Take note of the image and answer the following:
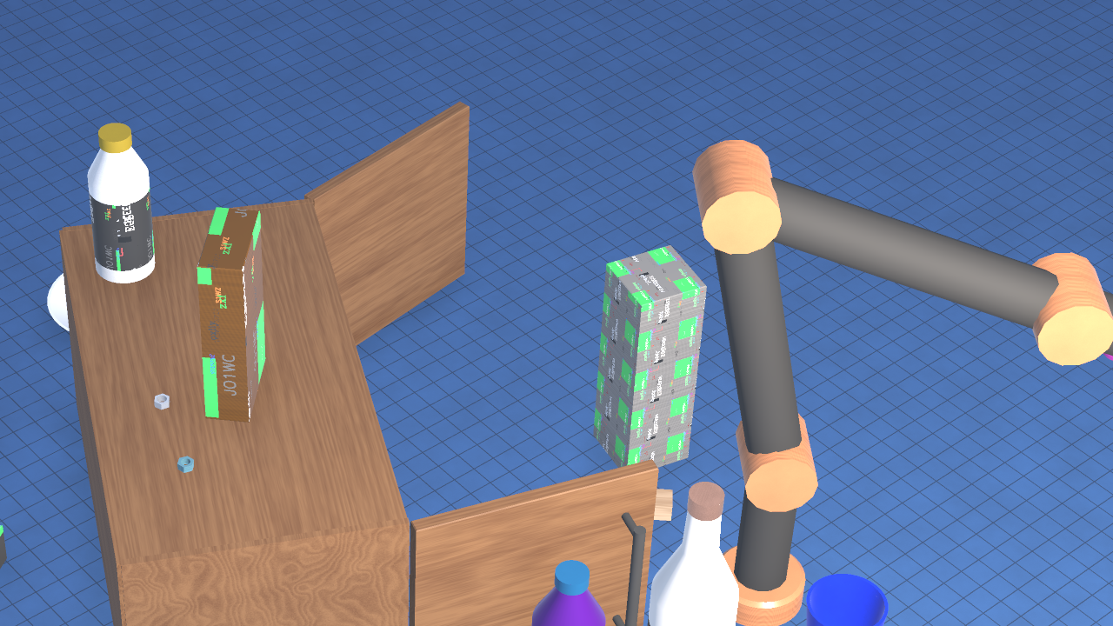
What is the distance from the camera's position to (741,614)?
7.799 ft

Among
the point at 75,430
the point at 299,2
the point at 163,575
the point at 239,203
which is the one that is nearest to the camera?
the point at 163,575

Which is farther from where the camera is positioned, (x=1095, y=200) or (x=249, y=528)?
(x=1095, y=200)

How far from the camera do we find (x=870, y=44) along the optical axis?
3.170m

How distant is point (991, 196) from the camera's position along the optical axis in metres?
2.934

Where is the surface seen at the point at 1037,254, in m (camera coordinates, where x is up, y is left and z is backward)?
(0.067, -0.548, -2.854)

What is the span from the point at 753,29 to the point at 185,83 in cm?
71.9

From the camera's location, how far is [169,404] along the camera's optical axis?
7.386 ft

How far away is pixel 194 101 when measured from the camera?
3.007 m

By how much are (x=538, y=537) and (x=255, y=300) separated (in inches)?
12.82

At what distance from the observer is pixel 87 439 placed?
94.57 inches

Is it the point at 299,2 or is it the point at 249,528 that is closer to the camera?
the point at 249,528

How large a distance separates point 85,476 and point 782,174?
92.0cm

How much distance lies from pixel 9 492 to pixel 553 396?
56.6 centimetres

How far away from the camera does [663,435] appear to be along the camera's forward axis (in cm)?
252.4

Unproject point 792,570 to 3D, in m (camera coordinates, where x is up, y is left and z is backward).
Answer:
(-0.247, -0.226, -2.400)

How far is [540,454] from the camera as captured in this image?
8.399 ft
